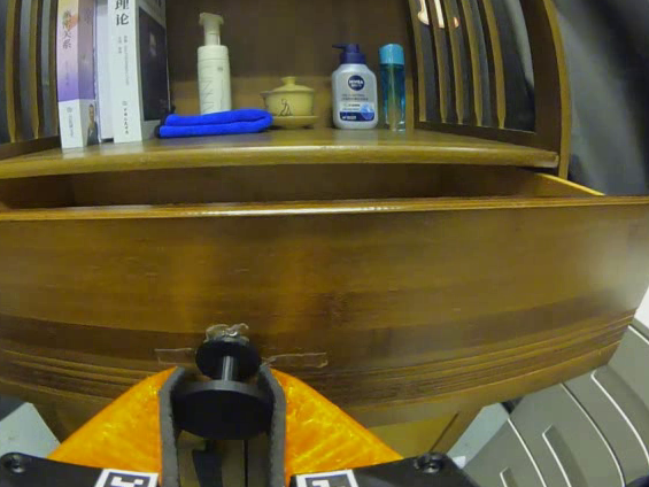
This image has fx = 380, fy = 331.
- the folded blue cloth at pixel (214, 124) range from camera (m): 0.397
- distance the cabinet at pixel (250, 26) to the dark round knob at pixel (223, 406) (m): 0.592
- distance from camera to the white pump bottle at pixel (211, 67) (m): 0.420
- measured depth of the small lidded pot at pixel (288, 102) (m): 0.462
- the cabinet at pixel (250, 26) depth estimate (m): 0.491
